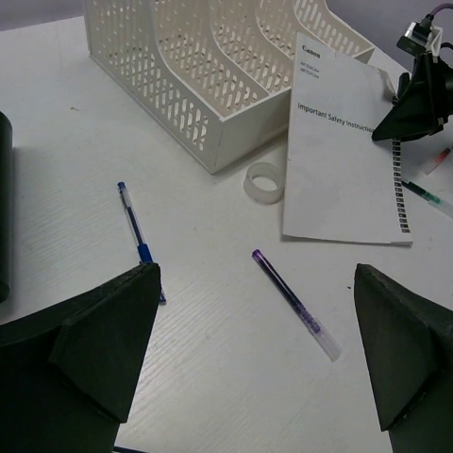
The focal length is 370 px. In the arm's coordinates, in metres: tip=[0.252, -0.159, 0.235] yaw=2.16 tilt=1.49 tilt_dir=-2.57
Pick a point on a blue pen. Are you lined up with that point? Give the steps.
Blue pen: at (142, 247)
Spot straight below the gripper: (193, 388)
Error right in the image ≈ -0.070 m
Error up in the image ≈ 0.130 m
Image right, in the arm's axes = (cos(yaw), sin(yaw)) = (cos(2.16), sin(2.16)) = (-0.556, 0.831)
Image up, in the arm's axes = (-sin(yaw), cos(yaw)) = (-0.831, -0.556)
Move = error right * image right + error up * image up = -0.070 * (-0.556, 0.831) + 0.130 * (-0.831, -0.556) = (-0.069, -0.130) m
New position = tip + move = (0.252, -0.159) + (-0.069, -0.130) = (0.183, -0.289) m
Distance to move = sqrt((-0.069)^2 + (-0.130)^2) = 0.147 m
Lined up (within 0.02 m)? 0.147 >= 0.02, so no
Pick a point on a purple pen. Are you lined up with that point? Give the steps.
Purple pen: at (320, 334)
Spot straight below the gripper: (193, 388)
Error right in the image ≈ 0.125 m
Error up in the image ≈ 0.062 m
Image right, in the arm's axes = (cos(yaw), sin(yaw)) = (cos(2.16), sin(2.16)) = (-0.556, 0.831)
Image up, in the arm's axes = (-sin(yaw), cos(yaw)) = (-0.831, -0.556)
Move = error right * image right + error up * image up = 0.125 * (-0.556, 0.831) + 0.062 * (-0.831, -0.556) = (-0.121, 0.069) m
New position = tip + move = (0.252, -0.159) + (-0.121, 0.069) = (0.131, -0.090) m
Distance to move = sqrt((-0.121)^2 + 0.069^2) = 0.139 m
Lined up (within 0.02 m)? 0.139 >= 0.02, so no
